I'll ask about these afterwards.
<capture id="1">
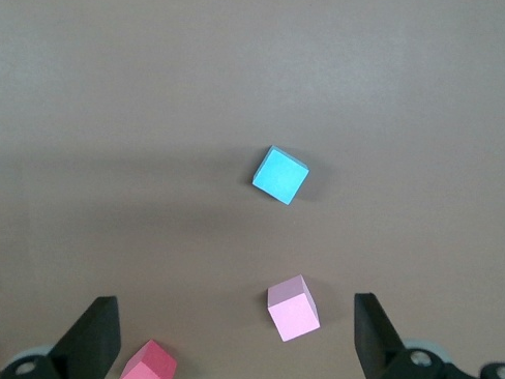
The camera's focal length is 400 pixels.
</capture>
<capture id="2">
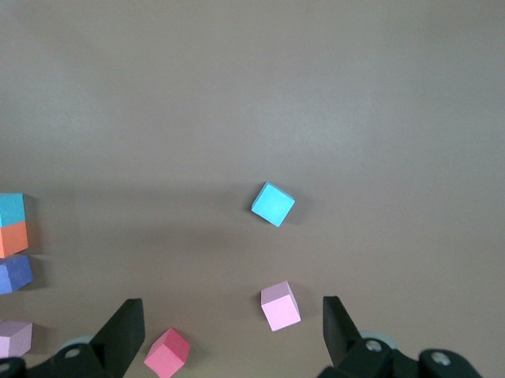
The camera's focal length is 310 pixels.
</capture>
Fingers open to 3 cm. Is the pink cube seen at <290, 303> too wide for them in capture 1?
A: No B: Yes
B
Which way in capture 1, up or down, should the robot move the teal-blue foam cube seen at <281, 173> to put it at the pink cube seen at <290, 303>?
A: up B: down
B
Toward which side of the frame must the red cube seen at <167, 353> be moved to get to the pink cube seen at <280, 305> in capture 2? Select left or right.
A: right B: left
A
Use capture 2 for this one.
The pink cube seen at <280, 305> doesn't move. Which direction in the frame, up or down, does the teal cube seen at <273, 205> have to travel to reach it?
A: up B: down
B
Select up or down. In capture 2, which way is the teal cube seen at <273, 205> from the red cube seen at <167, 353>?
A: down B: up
B
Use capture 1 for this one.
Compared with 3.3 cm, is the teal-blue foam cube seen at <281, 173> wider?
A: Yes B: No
A
